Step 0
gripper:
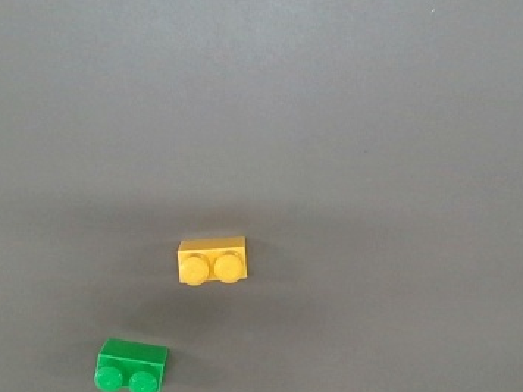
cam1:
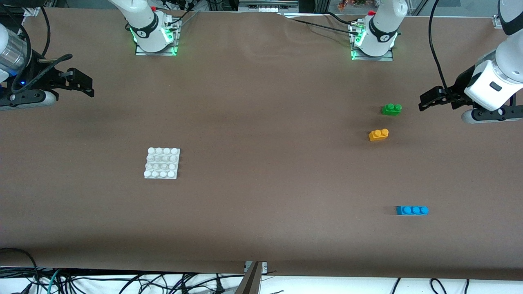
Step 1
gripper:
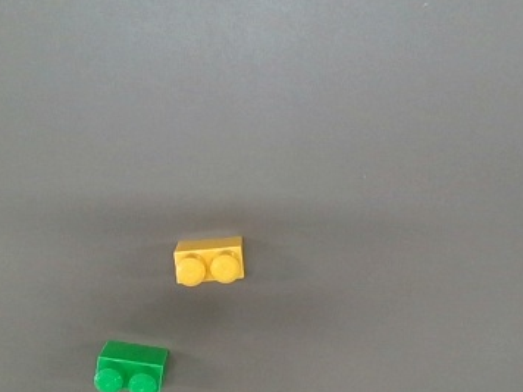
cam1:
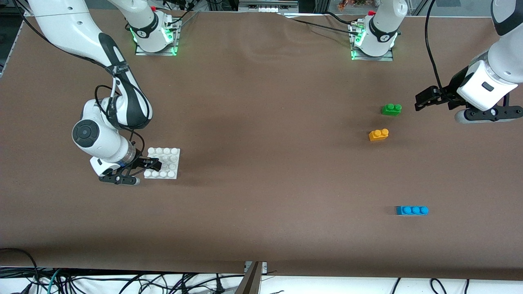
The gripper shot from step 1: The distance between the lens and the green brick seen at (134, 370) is fifty-three centimetres.
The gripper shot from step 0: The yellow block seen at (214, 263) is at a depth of fifty-one centimetres.
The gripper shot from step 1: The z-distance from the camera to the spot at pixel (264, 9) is fifty-two centimetres.
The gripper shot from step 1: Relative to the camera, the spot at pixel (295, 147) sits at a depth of fifty-four centimetres.
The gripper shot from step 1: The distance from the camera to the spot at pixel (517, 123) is fifty-four centimetres.
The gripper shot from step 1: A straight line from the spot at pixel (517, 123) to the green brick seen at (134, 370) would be forty-three centimetres long.
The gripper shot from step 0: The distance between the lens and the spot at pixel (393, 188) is fifty-five centimetres.
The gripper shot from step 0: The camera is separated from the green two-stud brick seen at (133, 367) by fifty-three centimetres.
